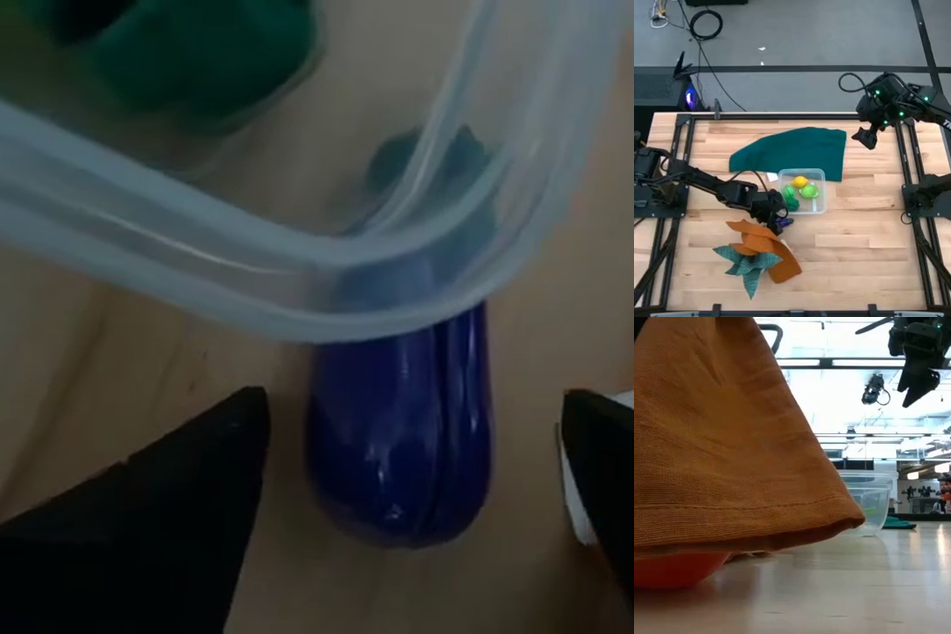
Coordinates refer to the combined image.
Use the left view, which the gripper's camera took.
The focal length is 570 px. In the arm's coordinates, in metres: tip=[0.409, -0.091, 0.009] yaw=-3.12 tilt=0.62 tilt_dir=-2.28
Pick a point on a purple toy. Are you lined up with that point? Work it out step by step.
Purple toy: pixel (404, 439)
Where the gripper would land if lowered straight down: (417, 421)
Error right in the image: about -0.010 m
Error up in the image: about -0.002 m
Image right, in the arm's axes = (cos(yaw), sin(yaw)) = (cos(-3.12), sin(-3.12)) = (-1.000, -0.022)
Image up, in the arm's axes = (-sin(yaw), cos(yaw)) = (0.022, -1.000)
Move = error right * image right + error up * image up = -0.010 * (-1.000, -0.022) + (-0.002) * (0.022, -1.000) = (0.010, 0.002) m
Target = tip + move = (0.409, -0.091) + (0.010, 0.002) = (0.419, -0.089) m
Distance to move = sqrt(0.010^2 + 0.002^2) = 0.010 m
Lined up (within 0.02 m)? 0.010 < 0.02, so yes
